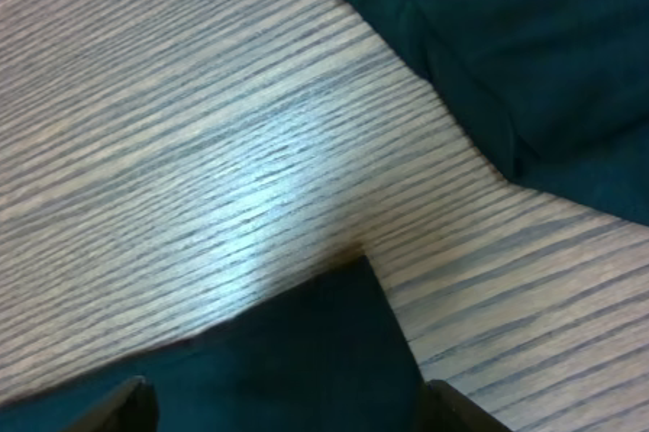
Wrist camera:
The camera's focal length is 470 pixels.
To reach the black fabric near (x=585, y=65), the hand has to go right.
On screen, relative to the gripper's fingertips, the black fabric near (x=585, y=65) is higher.
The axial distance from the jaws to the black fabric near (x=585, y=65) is 102 mm.
